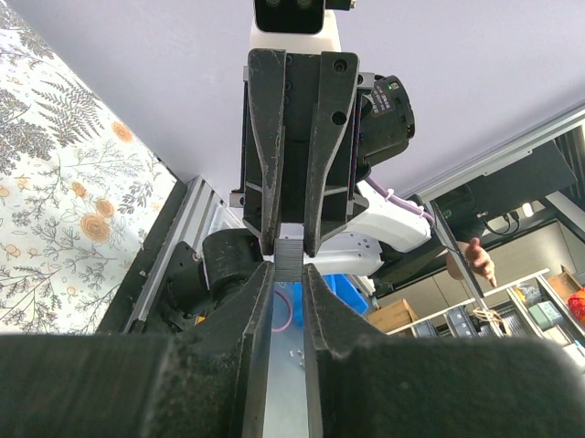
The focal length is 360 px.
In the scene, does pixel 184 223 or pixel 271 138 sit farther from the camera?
pixel 184 223

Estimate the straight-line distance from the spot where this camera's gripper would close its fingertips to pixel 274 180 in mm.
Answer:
43

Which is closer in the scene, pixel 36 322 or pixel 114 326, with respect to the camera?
pixel 36 322

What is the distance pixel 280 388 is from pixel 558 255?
328.5 cm

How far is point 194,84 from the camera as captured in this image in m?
0.646

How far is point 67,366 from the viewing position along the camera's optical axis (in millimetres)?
32

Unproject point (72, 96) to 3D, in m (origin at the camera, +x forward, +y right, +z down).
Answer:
(0.528, -0.334, -0.192)

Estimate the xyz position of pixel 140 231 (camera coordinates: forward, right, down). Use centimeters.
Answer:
(51.9, -22.6, 1.1)

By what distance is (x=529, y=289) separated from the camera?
308.8cm

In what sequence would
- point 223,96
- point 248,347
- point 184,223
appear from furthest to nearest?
point 223,96
point 184,223
point 248,347

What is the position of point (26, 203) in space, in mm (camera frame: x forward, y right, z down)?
(383, -293, -23)

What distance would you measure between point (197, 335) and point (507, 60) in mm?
780

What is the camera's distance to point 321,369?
48mm

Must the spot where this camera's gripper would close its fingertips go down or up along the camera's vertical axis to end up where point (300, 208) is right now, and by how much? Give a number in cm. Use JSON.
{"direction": "up", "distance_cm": 2.8}

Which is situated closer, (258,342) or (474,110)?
(258,342)

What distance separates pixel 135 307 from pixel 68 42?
463mm

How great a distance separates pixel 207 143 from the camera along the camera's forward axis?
2.344 feet

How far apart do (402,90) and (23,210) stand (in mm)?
400

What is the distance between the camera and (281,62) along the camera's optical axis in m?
0.196

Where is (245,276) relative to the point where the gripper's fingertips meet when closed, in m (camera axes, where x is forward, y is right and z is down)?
(0.281, -0.056, 0.045)

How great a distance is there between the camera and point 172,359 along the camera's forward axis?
0.035 m

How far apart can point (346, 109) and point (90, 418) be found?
18.4 centimetres

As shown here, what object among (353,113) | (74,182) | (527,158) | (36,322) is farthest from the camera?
(527,158)

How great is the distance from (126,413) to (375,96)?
289 mm

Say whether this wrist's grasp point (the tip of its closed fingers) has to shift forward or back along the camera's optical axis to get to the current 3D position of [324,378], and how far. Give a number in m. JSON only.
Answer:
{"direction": "back", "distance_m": 0.101}

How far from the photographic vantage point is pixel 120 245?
18.54 inches

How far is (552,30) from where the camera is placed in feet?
2.056
